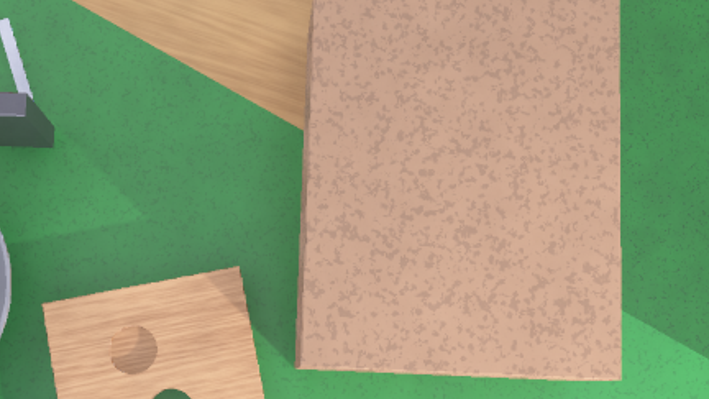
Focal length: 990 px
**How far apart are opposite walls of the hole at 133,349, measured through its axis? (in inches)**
1.2

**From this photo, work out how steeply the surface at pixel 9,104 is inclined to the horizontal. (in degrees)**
0

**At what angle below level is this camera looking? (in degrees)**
78

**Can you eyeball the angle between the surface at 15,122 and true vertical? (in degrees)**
1

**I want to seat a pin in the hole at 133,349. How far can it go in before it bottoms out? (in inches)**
0.3

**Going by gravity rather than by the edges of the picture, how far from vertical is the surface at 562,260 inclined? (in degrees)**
90

